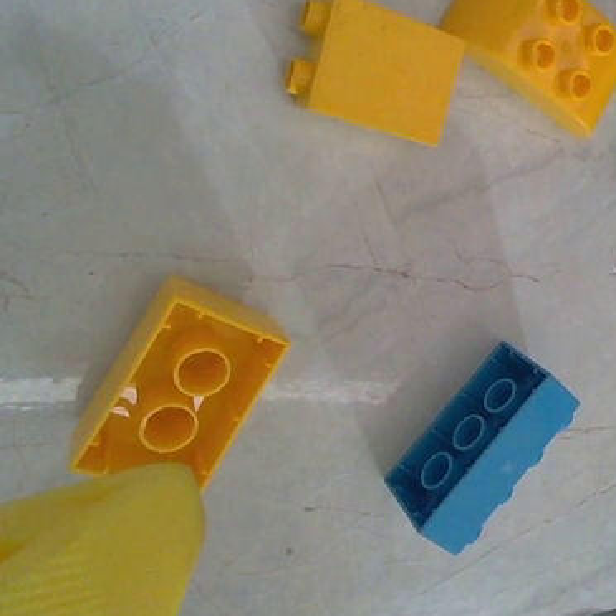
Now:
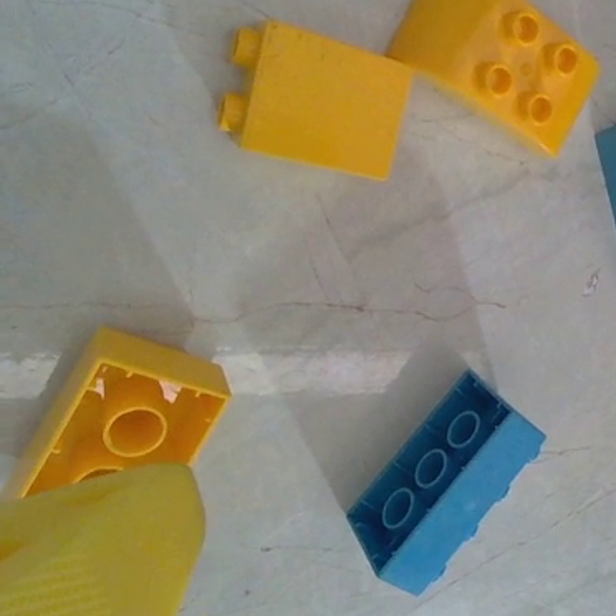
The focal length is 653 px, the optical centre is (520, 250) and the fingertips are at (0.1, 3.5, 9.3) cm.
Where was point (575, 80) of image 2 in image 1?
[611, 59]
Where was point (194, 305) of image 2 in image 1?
[254, 262]
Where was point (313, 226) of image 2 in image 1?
[365, 191]
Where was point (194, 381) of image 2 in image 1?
[256, 328]
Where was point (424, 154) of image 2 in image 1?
[468, 128]
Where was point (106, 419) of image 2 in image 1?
[177, 359]
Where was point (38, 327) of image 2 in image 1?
[114, 273]
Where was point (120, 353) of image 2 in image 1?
[191, 296]
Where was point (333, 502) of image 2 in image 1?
[372, 466]
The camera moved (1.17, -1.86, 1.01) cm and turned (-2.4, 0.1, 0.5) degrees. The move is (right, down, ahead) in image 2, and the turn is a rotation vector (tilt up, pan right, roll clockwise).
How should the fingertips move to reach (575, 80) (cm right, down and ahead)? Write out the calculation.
In image 1: (611, 59)
Lens distortion: small
With the camera's turn undone = (611, 59) rotated by (2.4, -0.1, -0.5) degrees = (609, 28)
Parallax in y = 28 - 80 = -52 px
Pixels from centre = 28 - 250 = -222 px
Depth = (focal length · move down - pixels from centre · move ahead) / parallax = (653 · (-1.86) - (-222) · 1.01) / (-52) = (-1214.58 - (-224.22)) / (-52) = -990.36 / (-52) = 19.0 cm
Right of the camera = (x - centre x) · depth / focal length = (575 - 520) · 19.0 / 653 = 1.6 cm
Down from the camera = (y - centre y) · depth / focal length = (80 - 250) · 19.0 / 653 = -4.9 cm
Offset = (right, down, depth) - fingertips = (1.6, -4.9, 19.0) - (0.1, 3.5, 9.3) = (1.5, -8.4, 9.7) cm
Between the fingers? no
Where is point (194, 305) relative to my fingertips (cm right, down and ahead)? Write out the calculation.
In image 1: (254, 262)
Lens distortion: small
With the camera's turn undone = (254, 262) rotated by (2.4, -0.1, -0.5) degrees = (253, 237)
Parallax in y = 237 - 305 = -68 px
Pixels from centre = 237 - 250 = -13 px
Depth = (focal length · move down - pixels from centre · move ahead) / parallax = (653 · (-1.86) - (-13) · 1.01) / (-68) = (-1214.58 - (-13.13)) / (-68) = -1201.45 / (-68) = 17.7 cm
Right of the camera = (x - centre x) · depth / focal length = (194 - 520) · 17.7 / 653 = -8.8 cm
Down from the camera = (y - centre y) · depth / focal length = (305 - 250) · 17.7 / 653 = 1.5 cm
Offset = (right, down, depth) - fingertips = (-8.8, 1.5, 17.7) - (0.1, 3.5, 9.3) = (-8.9, -2.0, 8.4) cm
Between the fingers? no
